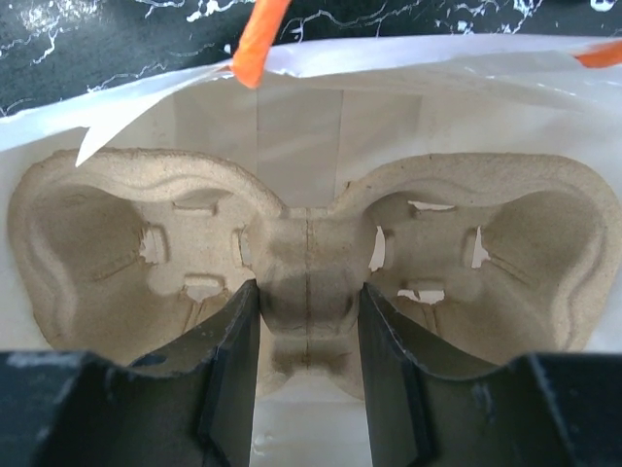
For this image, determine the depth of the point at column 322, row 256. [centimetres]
Roughly 13 cm.

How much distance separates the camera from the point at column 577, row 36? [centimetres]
31 cm.

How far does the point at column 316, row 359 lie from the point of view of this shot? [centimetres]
Approximately 15 cm.

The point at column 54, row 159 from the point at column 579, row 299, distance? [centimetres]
Best guess: 18 cm.

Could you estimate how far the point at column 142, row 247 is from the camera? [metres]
Its depth is about 0.17 m.

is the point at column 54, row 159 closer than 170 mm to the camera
Yep

